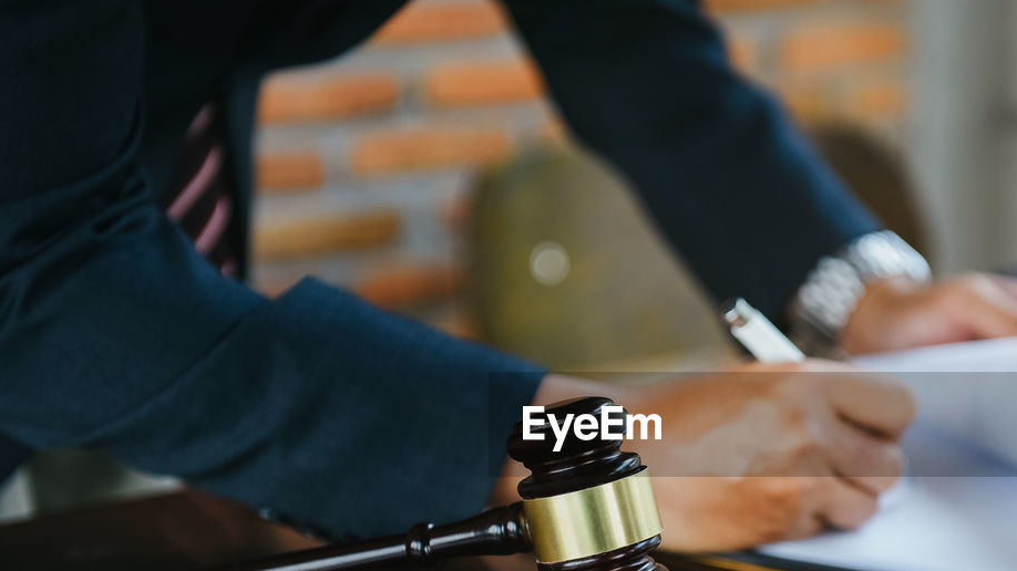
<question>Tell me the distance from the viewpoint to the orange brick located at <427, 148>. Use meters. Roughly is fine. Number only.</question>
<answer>2.0</answer>
